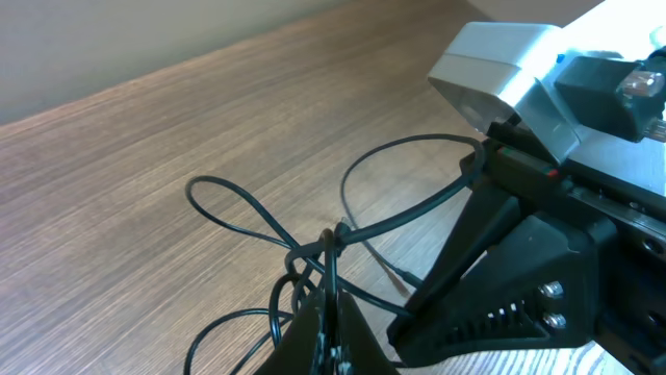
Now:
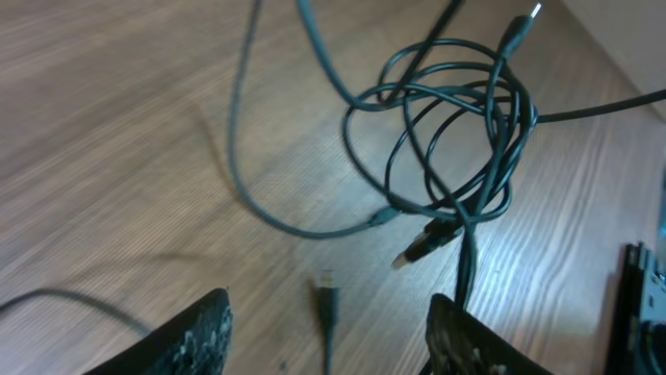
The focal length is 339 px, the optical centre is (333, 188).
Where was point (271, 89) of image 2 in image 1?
[319, 190]
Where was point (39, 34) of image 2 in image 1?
[180, 167]
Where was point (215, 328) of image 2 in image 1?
on the gripper
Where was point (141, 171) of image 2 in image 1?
[230, 250]
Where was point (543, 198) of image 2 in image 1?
hidden
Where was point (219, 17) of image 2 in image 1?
[285, 142]
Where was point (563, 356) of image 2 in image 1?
out of view
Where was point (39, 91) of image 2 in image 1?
[177, 201]
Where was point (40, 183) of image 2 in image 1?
[173, 258]
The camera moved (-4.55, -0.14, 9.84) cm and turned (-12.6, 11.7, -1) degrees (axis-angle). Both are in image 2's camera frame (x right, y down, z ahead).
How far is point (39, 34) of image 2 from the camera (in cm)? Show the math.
In image 1: (180, 167)
Lens distortion: small
Without the rotation = (180, 167) rotated by (12.6, -11.7, 1) degrees = (78, 78)
Parallax in y = 78 − 34 = 44 px
Pixels from centre = 78 − 188 = -110 px
Depth = (focal length × move down − pixels from centre × move ahead) / parallax = (339 × (-0.14) − (-110) × 9.84) / 44 = (-47.46 − (-1082.4)) / 44 = 1034.94 / 44 = 23.5 cm
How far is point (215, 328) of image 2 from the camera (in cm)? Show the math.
In image 1: it moves with the camera, so can't triangulate
Depth ≈ 8.3 cm
